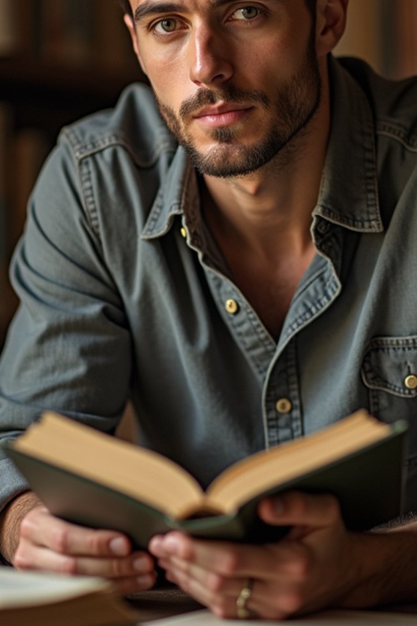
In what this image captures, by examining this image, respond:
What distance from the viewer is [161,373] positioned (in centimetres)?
149

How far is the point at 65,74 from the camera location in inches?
91.4

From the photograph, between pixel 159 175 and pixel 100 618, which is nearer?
pixel 100 618

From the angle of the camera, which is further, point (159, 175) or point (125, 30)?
point (125, 30)

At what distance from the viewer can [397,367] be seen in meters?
1.41

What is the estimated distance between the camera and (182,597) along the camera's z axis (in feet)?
3.53

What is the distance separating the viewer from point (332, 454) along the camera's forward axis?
780 mm

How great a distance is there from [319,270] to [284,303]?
0.08 m

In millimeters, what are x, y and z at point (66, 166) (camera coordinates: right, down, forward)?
(-172, -177, 1542)

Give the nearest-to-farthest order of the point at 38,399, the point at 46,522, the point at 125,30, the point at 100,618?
the point at 100,618
the point at 46,522
the point at 38,399
the point at 125,30

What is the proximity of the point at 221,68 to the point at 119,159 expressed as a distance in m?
0.24

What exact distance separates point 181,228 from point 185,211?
27 mm

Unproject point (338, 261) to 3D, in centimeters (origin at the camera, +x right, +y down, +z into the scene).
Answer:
(15, -6, 143)

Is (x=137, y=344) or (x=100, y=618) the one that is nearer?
(x=100, y=618)

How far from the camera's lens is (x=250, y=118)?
1373 millimetres

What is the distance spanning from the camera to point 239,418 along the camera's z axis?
4.79 feet

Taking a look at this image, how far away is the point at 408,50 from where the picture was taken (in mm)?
2462

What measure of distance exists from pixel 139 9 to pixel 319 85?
236 mm

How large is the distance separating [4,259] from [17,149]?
0.68 feet

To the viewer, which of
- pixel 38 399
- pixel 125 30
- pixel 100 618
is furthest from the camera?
pixel 125 30

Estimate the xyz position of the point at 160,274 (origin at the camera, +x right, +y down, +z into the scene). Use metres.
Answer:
(-0.06, -0.04, 1.47)

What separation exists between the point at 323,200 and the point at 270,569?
663 mm

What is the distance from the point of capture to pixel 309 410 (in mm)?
1431
